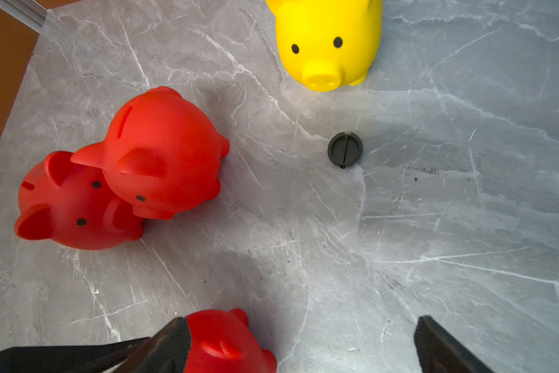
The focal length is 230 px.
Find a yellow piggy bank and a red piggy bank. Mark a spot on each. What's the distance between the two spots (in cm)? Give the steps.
Yellow piggy bank: at (328, 30), depth ≈ 18.1 cm
Red piggy bank: at (160, 153), depth ≈ 20.0 cm
Gap in the image plane ≈ 16.8 cm
Depth gap = 20.0 - 18.1 = 1.9 cm
Straight-line distance = √(gap in the image plane² + depth gap²) = √(16.8² + 1.9²) = 16.9 cm
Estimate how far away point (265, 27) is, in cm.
31.4
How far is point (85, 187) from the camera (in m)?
0.227
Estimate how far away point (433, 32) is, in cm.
24.1
